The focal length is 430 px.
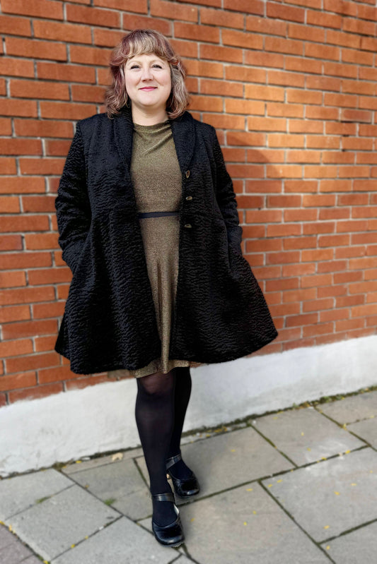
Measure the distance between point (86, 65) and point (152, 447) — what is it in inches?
73.6

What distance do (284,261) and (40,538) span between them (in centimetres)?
204

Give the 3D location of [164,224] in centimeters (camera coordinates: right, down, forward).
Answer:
(-10, -24, 177)

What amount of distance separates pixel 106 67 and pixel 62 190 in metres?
0.81

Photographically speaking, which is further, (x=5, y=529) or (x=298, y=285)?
(x=298, y=285)

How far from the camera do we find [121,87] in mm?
1836

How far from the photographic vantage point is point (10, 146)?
2.07 m

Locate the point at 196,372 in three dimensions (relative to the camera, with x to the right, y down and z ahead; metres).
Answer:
(0.05, 0.57, 2.69)

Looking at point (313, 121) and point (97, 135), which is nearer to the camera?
point (97, 135)

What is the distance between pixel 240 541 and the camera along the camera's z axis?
1.83 meters

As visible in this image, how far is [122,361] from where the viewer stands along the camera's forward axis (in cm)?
179

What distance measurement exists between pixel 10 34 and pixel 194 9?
0.99 meters

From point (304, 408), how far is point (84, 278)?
6.46 ft

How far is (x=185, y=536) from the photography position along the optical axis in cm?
187

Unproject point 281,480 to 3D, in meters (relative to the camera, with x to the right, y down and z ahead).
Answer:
(0.49, 1.03, 2.21)

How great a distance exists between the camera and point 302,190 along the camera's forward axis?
280cm

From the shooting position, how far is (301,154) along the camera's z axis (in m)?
2.76

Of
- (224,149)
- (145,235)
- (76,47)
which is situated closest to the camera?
(145,235)

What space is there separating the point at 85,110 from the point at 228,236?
3.25 ft

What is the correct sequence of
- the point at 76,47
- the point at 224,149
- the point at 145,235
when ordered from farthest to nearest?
the point at 224,149 → the point at 76,47 → the point at 145,235

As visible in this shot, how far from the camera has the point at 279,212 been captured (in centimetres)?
274

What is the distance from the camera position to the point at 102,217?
1688 millimetres

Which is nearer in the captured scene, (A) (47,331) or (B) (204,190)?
(B) (204,190)
